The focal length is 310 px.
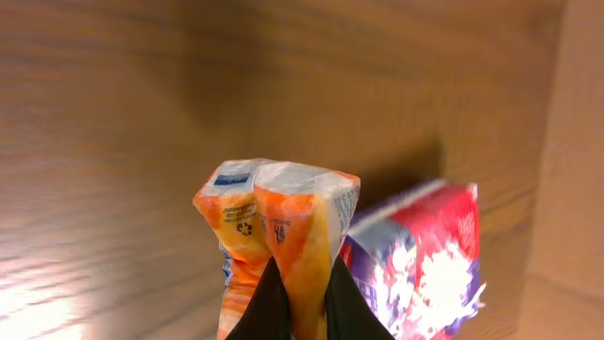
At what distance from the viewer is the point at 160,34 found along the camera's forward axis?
0.17 m

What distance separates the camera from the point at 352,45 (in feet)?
0.77

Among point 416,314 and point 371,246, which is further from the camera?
point 416,314

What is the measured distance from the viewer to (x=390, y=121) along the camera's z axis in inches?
10.53

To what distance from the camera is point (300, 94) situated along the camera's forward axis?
0.22m

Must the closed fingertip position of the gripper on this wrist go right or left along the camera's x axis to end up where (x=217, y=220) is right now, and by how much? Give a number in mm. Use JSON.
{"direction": "left", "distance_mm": 25}

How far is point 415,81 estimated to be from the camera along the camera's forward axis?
0.904 feet

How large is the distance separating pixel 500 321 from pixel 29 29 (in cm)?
58.1

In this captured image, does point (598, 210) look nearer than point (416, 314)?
No

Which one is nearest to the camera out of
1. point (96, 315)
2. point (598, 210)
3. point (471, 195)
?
point (96, 315)

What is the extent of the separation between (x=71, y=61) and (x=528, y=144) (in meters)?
0.48

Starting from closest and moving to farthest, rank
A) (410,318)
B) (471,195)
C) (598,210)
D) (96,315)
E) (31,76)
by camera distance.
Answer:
(31,76) < (96,315) < (410,318) < (471,195) < (598,210)

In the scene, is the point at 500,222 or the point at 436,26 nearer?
the point at 436,26

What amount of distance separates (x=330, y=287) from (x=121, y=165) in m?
0.15

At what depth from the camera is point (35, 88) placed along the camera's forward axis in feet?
0.48

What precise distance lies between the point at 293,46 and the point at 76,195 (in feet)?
0.52

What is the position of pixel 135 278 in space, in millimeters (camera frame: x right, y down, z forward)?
(-98, 66, 183)

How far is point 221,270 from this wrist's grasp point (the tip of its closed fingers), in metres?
0.13

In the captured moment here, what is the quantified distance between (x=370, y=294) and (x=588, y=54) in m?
0.43

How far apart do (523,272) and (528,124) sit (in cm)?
21.8

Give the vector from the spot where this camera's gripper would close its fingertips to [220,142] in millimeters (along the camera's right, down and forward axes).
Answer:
(-50, -52, 101)

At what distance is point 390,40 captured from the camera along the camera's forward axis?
0.25m

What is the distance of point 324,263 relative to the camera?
0.245 ft

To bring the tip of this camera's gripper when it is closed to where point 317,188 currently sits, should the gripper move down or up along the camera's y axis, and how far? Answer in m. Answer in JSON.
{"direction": "up", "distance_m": 0.030}

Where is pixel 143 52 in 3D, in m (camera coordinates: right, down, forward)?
(-0.085, -0.064, 0.167)

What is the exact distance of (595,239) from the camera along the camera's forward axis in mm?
384

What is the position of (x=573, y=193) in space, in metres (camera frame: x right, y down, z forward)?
(0.360, 0.032, 0.398)
